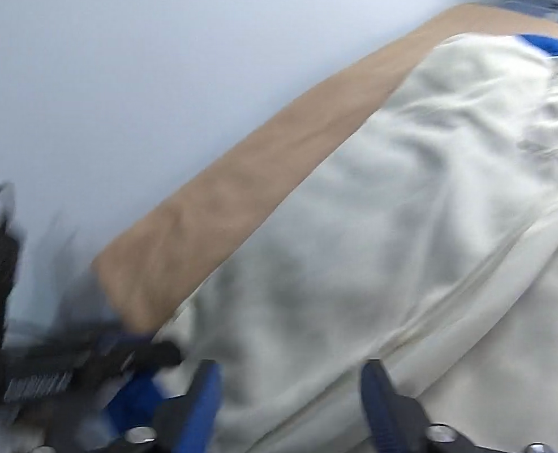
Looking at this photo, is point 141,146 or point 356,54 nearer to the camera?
point 141,146

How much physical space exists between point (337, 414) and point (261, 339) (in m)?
0.065

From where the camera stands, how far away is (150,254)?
0.285m

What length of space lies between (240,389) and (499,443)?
135 mm

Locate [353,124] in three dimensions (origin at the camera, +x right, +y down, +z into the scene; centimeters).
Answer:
(6.3, -9.0, 29.2)

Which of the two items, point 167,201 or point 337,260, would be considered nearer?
point 337,260

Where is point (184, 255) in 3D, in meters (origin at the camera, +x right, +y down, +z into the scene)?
(-0.075, 0.021, 0.269)

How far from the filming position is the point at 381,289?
0.596 ft

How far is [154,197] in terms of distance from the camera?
31.4 centimetres

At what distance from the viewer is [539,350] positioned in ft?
0.418

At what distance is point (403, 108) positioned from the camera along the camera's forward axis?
0.280 metres

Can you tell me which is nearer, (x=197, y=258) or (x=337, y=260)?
(x=337, y=260)

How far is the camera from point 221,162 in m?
0.321

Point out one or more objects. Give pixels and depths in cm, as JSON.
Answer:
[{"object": "garment", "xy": [495, 253], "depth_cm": 16.9}]

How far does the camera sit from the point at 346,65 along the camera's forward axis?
14.68 inches

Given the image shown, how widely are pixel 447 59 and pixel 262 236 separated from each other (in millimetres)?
274

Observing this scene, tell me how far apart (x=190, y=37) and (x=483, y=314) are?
30.1 centimetres

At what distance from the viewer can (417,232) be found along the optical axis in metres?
0.196
